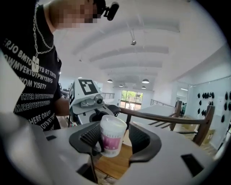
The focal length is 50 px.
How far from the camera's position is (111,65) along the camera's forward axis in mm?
4363

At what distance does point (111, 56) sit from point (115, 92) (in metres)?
3.751

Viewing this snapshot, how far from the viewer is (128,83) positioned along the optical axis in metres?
5.491

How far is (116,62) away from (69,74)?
3673 mm

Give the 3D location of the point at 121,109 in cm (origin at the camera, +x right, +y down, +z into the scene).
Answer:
(8.7, 20.8, 78.5)

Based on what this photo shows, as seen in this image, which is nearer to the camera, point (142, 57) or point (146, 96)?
point (142, 57)

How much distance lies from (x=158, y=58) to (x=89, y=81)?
4129 millimetres

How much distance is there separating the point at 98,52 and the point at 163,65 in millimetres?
4380

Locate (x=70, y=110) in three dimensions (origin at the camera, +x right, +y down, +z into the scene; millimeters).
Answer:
(-131, 44, 130)

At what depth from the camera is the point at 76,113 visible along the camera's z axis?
0.108m

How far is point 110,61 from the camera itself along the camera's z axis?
3.727 m

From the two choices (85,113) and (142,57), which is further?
(142,57)

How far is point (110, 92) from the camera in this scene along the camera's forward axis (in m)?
6.108

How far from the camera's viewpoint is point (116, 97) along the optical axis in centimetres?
607.1

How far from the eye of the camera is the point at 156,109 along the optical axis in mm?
1761

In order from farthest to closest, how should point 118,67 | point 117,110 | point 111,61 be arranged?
point 118,67 → point 111,61 → point 117,110

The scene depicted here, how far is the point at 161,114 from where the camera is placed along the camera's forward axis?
1664mm
